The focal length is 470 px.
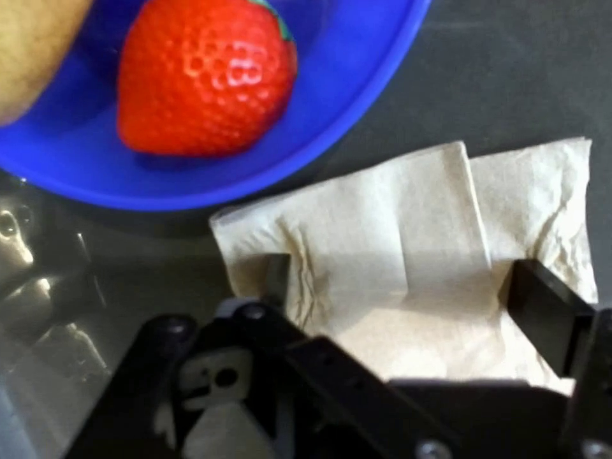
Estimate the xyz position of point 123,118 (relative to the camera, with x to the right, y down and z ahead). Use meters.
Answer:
(-0.043, -0.026, 0.112)

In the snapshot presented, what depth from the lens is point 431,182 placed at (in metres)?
0.151

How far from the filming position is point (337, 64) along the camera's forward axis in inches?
4.83

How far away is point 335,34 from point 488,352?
0.398 ft

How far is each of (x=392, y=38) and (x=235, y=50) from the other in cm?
3.5

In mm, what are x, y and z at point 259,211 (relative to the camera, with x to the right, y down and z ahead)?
(-16, -6, 161)

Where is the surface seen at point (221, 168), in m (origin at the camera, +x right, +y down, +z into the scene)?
(-0.022, -0.016, 0.123)

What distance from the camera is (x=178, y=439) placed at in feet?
0.323

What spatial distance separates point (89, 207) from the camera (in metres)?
0.170

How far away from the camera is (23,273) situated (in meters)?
0.182

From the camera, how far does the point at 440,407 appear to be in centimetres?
8.8

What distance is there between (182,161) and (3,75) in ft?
0.144

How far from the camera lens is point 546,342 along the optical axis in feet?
0.450

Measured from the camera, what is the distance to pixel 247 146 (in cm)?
12.4

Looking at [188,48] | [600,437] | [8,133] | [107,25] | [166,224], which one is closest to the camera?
[600,437]

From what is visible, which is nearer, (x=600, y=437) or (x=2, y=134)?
(x=600, y=437)

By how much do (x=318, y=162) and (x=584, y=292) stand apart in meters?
0.101

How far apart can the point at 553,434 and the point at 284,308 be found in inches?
2.78

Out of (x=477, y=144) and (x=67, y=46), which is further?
(x=477, y=144)

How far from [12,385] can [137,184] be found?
5.31 inches

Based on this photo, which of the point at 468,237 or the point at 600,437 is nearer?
the point at 600,437

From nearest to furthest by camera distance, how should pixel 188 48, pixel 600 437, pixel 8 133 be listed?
1. pixel 600 437
2. pixel 188 48
3. pixel 8 133

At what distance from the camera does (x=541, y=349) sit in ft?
0.459
